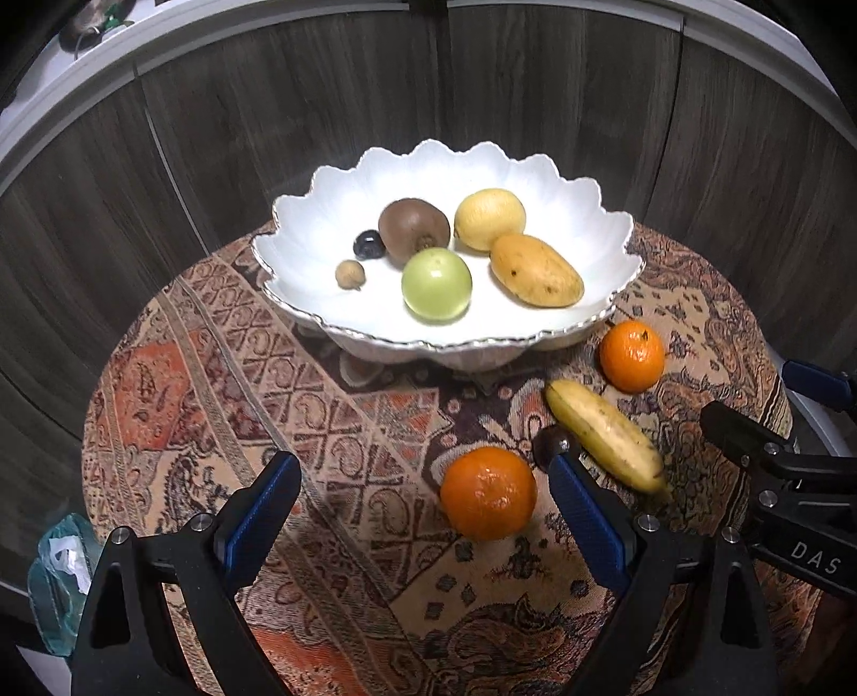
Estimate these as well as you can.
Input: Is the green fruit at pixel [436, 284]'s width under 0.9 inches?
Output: No
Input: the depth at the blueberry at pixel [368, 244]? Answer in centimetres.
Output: About 26.1 centimetres
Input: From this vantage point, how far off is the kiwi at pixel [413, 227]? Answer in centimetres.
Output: About 22.8 centimetres
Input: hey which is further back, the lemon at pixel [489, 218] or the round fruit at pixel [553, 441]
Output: The lemon
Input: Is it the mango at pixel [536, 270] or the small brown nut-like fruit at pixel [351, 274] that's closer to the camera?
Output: The mango
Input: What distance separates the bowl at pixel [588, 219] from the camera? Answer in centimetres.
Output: About 23.8 centimetres
